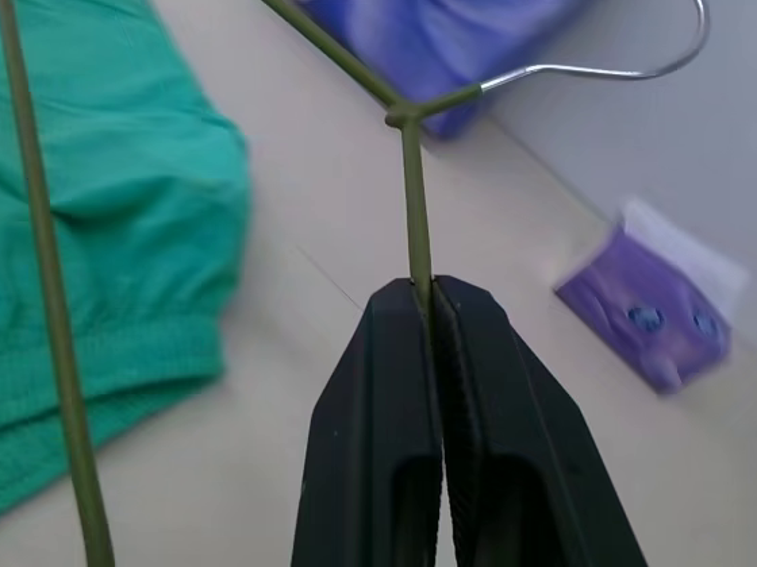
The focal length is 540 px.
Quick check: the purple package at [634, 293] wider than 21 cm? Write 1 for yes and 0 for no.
0
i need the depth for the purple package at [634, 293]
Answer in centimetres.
40.0 cm
